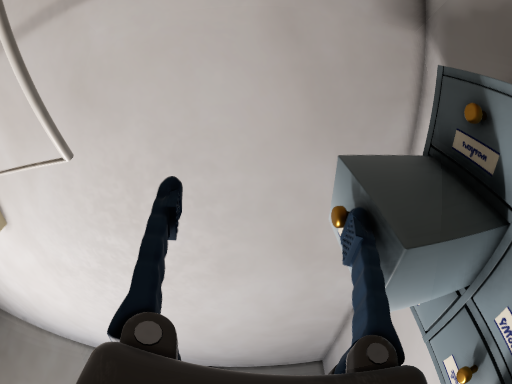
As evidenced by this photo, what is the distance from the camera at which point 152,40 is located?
34.8 cm

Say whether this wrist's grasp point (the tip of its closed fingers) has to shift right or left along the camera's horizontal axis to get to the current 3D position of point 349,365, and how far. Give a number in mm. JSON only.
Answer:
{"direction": "right", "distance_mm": 24}

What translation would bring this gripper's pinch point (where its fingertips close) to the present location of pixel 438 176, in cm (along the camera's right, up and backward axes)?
(16.9, 2.9, -0.5)

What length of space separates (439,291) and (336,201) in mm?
138

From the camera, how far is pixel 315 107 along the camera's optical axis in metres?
0.431

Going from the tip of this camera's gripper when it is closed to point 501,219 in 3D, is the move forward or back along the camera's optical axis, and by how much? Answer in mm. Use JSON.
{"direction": "back", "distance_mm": 57}

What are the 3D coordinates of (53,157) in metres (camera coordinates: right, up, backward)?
(-0.529, 0.090, -0.455)

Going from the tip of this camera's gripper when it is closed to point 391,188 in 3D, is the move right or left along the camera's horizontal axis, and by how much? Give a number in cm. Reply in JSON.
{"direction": "right", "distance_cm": 10.1}

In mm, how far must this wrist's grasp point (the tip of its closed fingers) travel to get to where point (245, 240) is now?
447

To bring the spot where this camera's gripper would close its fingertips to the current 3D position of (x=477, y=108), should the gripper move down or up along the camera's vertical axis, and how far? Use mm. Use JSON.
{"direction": "up", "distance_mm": 82}

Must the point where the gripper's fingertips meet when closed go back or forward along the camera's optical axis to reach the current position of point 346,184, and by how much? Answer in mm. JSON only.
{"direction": "forward", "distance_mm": 29}

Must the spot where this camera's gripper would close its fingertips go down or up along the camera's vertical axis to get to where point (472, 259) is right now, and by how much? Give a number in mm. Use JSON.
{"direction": "down", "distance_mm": 41}

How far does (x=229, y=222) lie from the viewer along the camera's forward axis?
57.4 centimetres

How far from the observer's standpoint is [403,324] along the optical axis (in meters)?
0.479

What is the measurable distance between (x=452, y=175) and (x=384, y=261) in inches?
5.47

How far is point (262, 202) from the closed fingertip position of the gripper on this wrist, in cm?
36.9

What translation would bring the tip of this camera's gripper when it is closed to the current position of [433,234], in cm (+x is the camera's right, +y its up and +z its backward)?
(10.5, -1.3, 5.7)

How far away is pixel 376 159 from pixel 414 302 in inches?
5.50

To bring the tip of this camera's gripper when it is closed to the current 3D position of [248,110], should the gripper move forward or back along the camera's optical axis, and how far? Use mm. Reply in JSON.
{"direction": "forward", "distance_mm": 256}

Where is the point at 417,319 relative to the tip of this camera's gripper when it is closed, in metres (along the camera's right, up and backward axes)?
(0.207, -0.155, -0.054)
